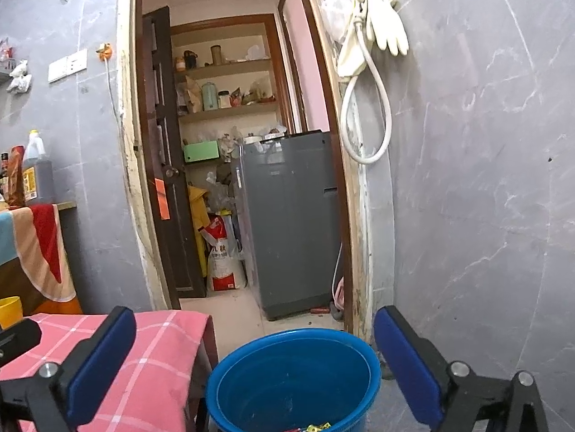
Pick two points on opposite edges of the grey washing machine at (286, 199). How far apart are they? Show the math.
True size ≈ 82.7 cm
Edge pixels: (277, 139), (304, 311)
Size in the image = √((304 − 277)² + (311 − 139)²) = 174 px
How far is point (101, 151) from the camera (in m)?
0.777
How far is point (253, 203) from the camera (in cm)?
120.2
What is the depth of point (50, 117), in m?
0.731
